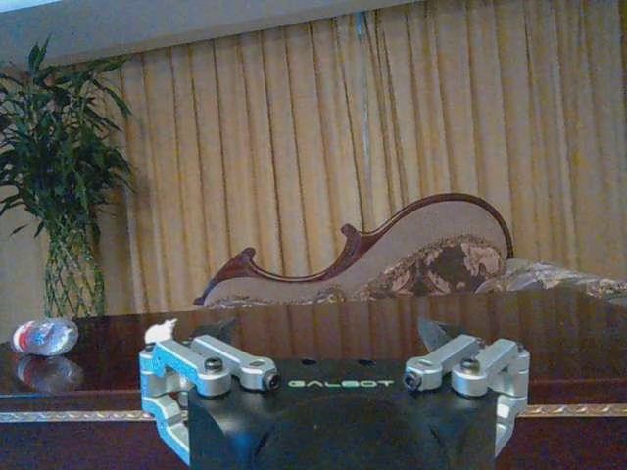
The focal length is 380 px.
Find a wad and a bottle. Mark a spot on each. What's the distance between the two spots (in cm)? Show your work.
Wad: pixel (162, 331), depth ≈ 63.1 cm
Bottle: pixel (44, 337), depth ≈ 64.8 cm
Difference across the image ≈ 20.9 cm
Depth difference = 64.8 - 63.1 = 1.7 cm
Total distance = √(difference across the image² + depth difference²) = √(20.9² + 1.7²) = 21.0 cm
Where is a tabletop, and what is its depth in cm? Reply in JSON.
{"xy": [392, 319], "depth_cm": 68.3}
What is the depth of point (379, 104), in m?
2.51
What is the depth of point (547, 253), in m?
2.43
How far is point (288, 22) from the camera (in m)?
2.48
